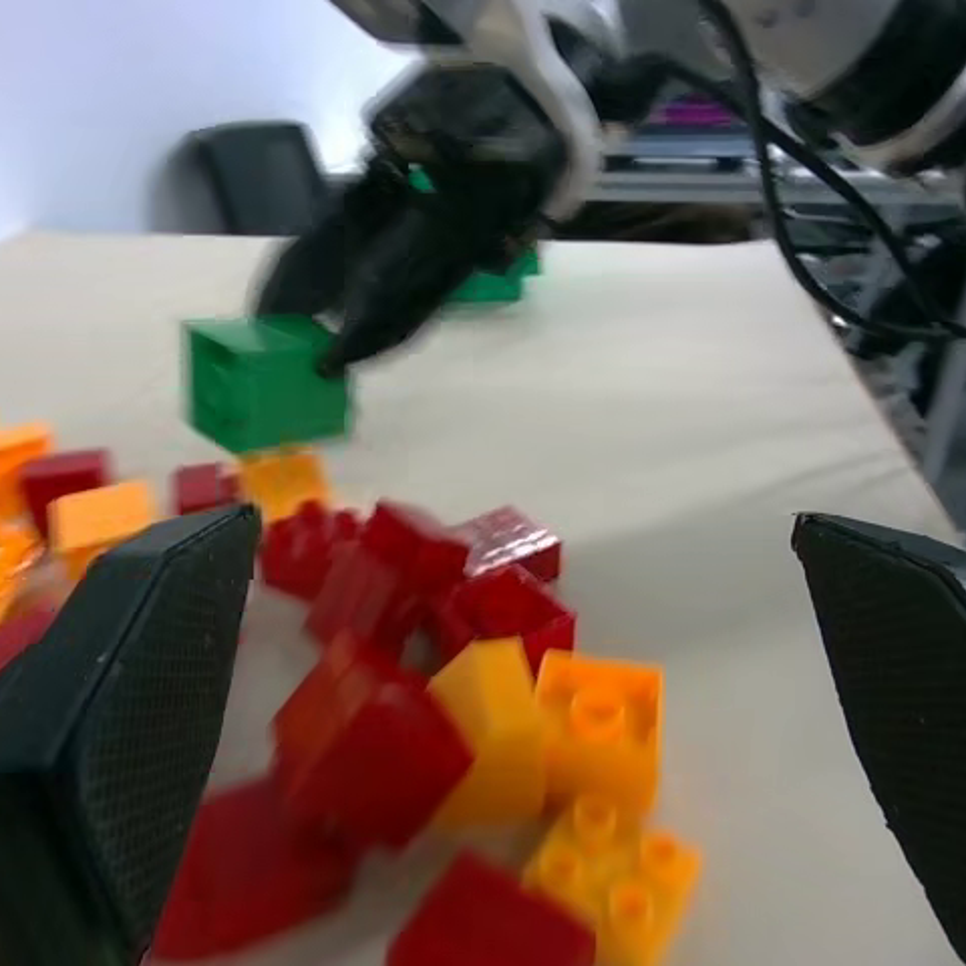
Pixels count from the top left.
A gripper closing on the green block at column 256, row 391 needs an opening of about 5.2 cm.
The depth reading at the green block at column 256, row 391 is 24.6 cm.
